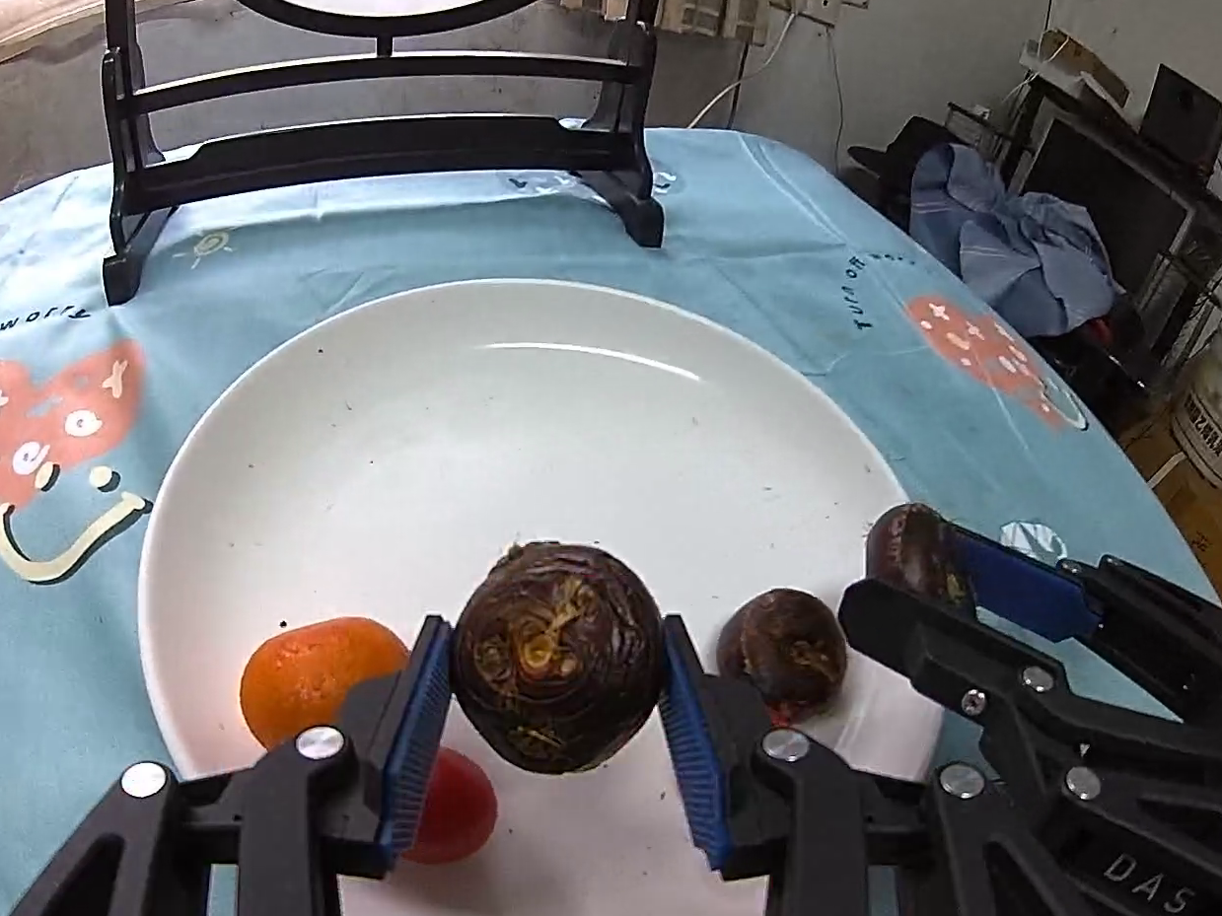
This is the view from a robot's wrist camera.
- depth to the smooth round orange at pixel (301, 674) (inches): 4.7
- the dark wrinkled fruit at pixel (558, 652) width across (inches): 1.7
- the light blue cloth at pixel (1030, 256)/the dark wrinkled fruit at pixel (558, 652) farther from lens: light blue cloth
- camera-to-white oval ceramic plate at pixel (432, 430) distance (inches): 9.0
